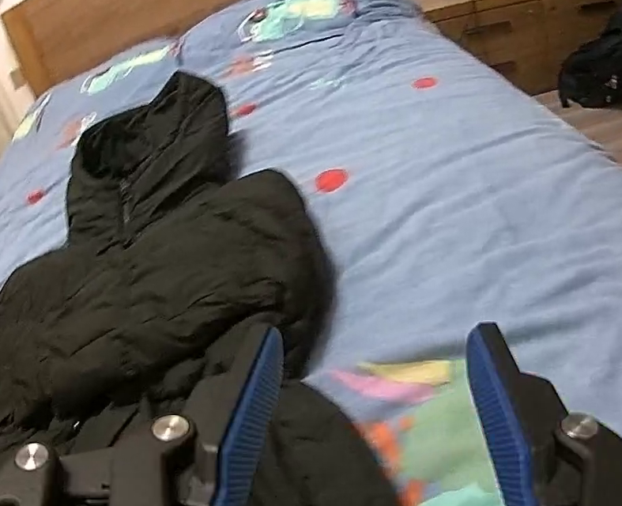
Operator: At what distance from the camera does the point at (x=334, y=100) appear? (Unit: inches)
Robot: 33.3 inches
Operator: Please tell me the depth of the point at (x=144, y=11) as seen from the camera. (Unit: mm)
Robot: 1670 millimeters
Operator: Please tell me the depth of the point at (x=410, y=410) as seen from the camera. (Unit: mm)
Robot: 343 millimeters
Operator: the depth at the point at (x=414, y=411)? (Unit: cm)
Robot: 34.1 centimeters
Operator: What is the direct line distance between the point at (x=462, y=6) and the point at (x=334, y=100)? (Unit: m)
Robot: 0.923 meters
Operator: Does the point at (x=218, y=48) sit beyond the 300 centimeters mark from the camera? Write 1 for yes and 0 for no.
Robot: 0
